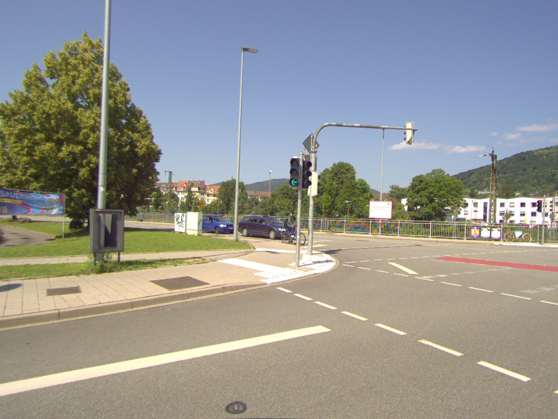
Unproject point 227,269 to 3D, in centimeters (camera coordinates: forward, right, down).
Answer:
(841, -127, 141)

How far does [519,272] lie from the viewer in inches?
384

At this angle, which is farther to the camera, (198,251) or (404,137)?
(404,137)

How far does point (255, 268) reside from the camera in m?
8.85

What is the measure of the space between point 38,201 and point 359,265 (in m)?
13.5

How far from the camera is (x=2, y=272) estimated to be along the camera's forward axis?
21.2ft

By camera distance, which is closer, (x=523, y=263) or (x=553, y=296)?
(x=553, y=296)

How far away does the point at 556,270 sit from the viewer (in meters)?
10.4

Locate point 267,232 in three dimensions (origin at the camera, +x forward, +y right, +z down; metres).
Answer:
(22.18, -0.78, 1.41)

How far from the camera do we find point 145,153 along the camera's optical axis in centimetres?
2235

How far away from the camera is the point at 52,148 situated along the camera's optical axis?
18433 millimetres

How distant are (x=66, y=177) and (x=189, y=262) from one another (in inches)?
650

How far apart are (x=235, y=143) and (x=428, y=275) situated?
10.6 meters

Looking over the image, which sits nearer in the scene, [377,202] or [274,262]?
[274,262]

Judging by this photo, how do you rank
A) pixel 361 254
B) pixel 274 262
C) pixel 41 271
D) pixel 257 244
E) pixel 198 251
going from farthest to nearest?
pixel 257 244 → pixel 361 254 → pixel 198 251 → pixel 274 262 → pixel 41 271

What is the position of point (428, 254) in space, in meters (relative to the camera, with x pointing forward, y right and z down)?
(13.91, 5.98, 1.74)

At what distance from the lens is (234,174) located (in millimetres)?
16347

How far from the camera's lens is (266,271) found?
8.59 m

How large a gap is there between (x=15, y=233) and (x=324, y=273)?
24.8 m

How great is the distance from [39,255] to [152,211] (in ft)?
133

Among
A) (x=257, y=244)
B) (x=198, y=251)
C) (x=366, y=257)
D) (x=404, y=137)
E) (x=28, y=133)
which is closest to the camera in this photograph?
(x=198, y=251)

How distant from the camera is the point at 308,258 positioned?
451 inches

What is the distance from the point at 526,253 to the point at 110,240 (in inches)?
642
